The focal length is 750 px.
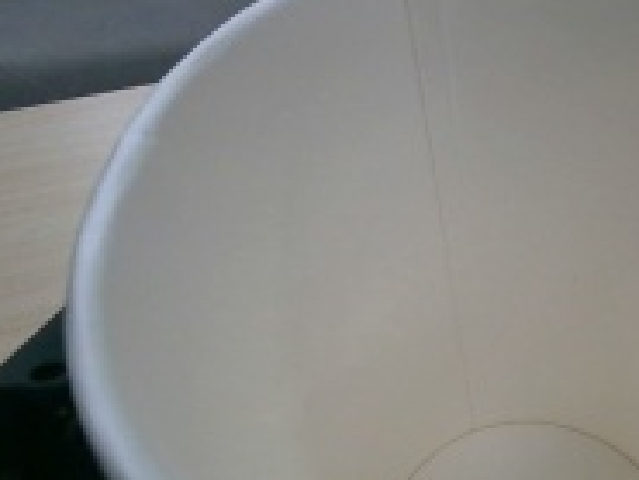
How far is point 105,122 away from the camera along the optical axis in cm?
39.4

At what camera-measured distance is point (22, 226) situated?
325 mm

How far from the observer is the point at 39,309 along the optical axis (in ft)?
0.93

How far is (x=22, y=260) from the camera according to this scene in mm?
307

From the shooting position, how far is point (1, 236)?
0.32m
